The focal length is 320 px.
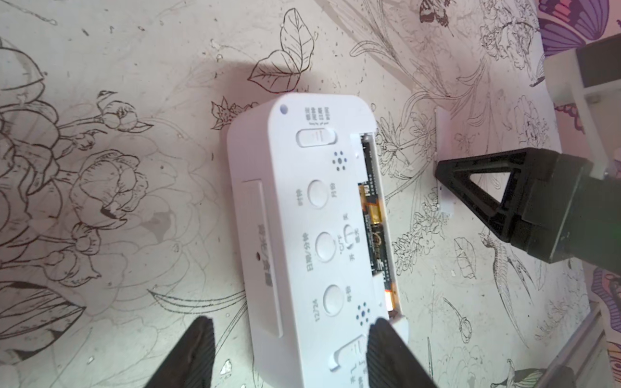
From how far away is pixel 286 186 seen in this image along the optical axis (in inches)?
5.53

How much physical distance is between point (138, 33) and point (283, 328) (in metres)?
0.146

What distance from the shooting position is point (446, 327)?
301mm

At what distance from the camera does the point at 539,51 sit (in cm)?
55.5

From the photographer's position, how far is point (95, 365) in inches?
5.30

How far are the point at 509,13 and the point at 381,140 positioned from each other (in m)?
0.391

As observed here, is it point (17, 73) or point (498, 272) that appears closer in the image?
point (17, 73)

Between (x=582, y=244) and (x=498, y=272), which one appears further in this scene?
(x=498, y=272)

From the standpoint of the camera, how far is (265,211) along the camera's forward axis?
14.4cm

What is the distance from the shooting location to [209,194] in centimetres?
16.6

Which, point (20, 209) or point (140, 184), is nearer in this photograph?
point (20, 209)

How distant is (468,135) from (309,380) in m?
0.305

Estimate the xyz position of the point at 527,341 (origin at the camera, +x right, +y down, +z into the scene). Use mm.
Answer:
(247, 154, 406)

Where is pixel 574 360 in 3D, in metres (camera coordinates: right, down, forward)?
(0.359, 0.209, 0.492)

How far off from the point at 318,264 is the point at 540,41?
2.106 feet

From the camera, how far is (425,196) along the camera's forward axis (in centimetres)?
29.4

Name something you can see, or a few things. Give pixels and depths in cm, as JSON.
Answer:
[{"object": "table", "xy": [22, 19], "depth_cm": 11.8}, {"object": "alarm", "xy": [312, 250], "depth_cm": 14.9}]

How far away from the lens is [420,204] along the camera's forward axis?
289 millimetres
